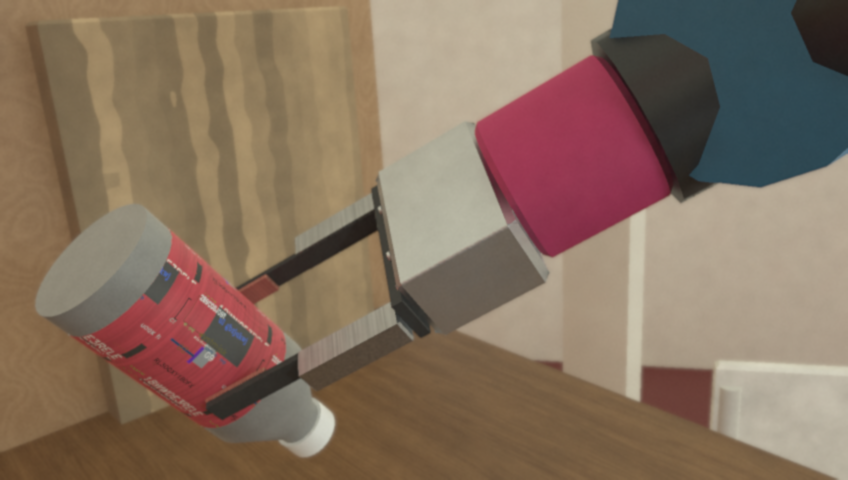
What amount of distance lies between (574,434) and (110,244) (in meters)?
0.603

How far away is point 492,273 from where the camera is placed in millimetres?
295

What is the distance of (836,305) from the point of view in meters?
2.537

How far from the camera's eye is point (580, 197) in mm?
288

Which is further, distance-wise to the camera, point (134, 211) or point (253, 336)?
point (253, 336)

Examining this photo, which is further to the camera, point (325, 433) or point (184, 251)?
point (325, 433)

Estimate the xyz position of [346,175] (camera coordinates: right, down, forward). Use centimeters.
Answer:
(-11.0, -9.1, 102.2)

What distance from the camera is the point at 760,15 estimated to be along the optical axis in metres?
0.250

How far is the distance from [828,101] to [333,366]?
21.1cm

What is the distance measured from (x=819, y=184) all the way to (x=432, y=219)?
251.1cm

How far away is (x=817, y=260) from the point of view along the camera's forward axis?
2.506 metres

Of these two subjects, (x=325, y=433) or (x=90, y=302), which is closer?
(x=90, y=302)

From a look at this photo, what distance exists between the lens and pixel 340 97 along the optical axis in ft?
3.251

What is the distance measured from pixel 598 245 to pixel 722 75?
84.2cm

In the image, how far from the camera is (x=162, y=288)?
30.2cm

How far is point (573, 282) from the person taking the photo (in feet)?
3.750

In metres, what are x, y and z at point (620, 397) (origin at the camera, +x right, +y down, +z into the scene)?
(0.233, 0.187, 0.855)
